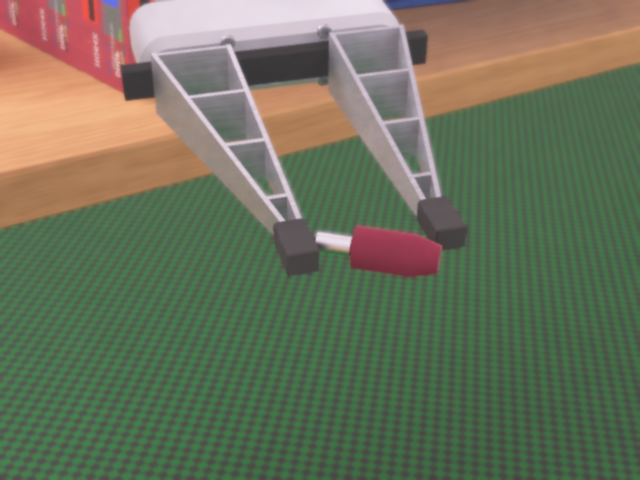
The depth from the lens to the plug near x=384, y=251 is 277 mm.
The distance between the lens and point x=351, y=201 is 2559 mm.
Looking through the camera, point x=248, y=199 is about 304 mm away.
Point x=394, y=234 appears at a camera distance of 279 mm.
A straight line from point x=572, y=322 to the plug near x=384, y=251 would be 1874 mm long.
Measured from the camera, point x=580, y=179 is 2714 mm away.
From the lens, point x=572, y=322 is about 2082 mm away.
